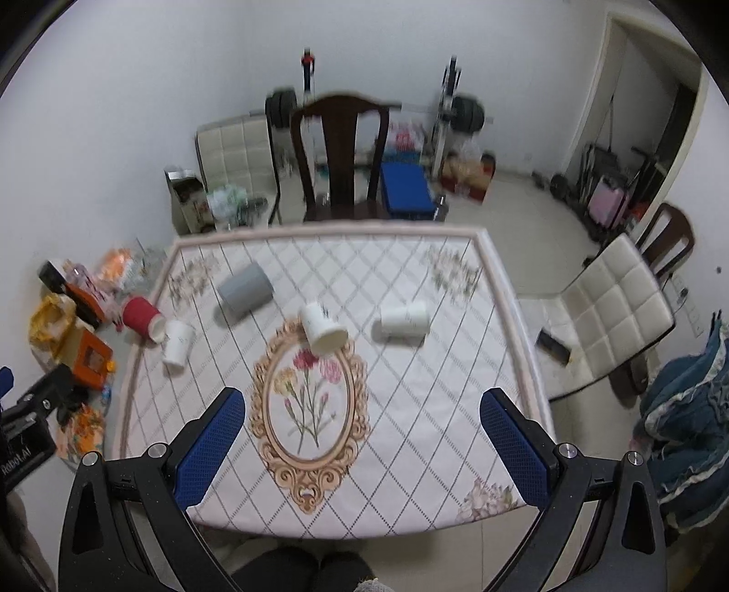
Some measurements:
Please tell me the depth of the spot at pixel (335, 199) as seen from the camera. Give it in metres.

1.250 m

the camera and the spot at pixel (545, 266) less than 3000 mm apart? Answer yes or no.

yes

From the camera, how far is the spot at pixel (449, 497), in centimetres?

37.6 cm

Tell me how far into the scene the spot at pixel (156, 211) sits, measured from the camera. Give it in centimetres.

85.4 cm

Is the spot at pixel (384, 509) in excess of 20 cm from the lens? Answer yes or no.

yes

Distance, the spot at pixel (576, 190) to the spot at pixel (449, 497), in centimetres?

307.7 cm

